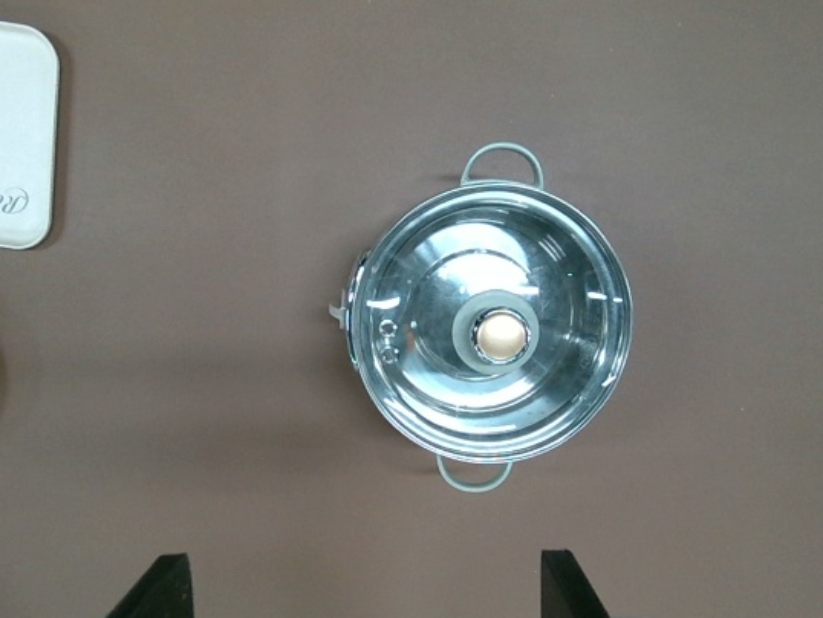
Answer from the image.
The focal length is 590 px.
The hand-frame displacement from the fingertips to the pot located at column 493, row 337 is 8.1 centimetres to the right, 3.3 centimetres up and 29.8 centimetres forward.
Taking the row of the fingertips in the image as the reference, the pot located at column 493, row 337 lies above it.
